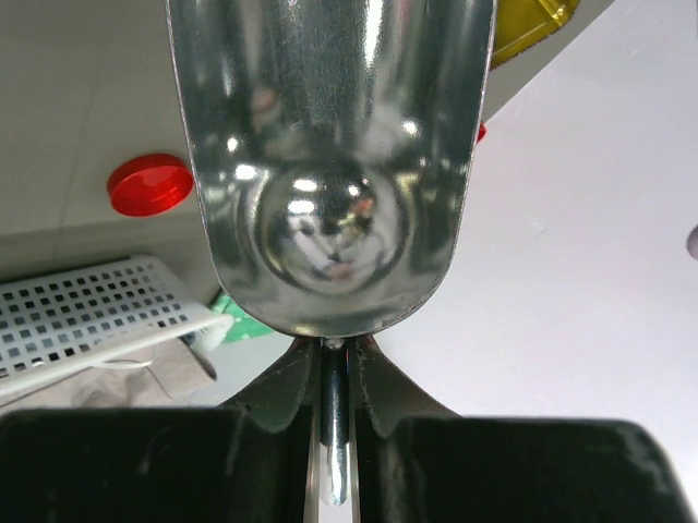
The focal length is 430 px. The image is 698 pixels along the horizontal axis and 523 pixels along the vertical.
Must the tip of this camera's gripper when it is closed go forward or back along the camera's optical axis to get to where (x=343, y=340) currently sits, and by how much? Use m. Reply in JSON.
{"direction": "back", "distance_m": 0.037}

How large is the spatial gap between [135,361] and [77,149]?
0.829ft

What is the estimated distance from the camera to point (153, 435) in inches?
1.28

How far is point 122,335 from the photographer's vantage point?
35.6cm

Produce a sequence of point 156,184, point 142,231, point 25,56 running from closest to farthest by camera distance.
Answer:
point 25,56 → point 156,184 → point 142,231

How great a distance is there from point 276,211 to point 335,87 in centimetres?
3.3

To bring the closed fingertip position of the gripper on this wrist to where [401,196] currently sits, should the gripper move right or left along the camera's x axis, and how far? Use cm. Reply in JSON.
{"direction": "right", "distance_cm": 1.7}

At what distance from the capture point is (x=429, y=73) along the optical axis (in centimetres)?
9.5

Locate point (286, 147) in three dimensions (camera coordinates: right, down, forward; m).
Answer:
(-0.015, -0.029, 0.104)

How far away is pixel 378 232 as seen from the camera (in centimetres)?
11.3

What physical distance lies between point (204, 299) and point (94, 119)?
41.5 centimetres

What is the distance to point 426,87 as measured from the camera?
0.10m

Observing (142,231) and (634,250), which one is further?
(634,250)

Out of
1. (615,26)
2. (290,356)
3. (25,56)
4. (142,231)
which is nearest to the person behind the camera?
(290,356)

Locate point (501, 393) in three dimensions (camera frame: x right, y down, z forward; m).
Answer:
(0.248, 0.210, 0.693)

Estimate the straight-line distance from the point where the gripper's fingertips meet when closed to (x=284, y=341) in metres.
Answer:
0.67

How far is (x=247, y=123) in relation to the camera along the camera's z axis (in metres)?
0.10

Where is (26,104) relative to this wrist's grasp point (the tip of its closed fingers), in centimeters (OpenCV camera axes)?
(-17.3, -10.9, 8.3)

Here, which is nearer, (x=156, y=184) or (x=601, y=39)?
(x=156, y=184)

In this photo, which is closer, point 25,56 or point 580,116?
point 25,56

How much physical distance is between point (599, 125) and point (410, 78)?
54.3 cm

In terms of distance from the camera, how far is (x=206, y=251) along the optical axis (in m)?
0.51

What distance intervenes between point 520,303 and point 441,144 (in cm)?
59.6

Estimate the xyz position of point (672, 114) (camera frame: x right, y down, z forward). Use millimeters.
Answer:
(369, -171, 481)

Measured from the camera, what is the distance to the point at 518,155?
0.60m

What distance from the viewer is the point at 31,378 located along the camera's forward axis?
30.3cm

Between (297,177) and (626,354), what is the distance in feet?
2.00
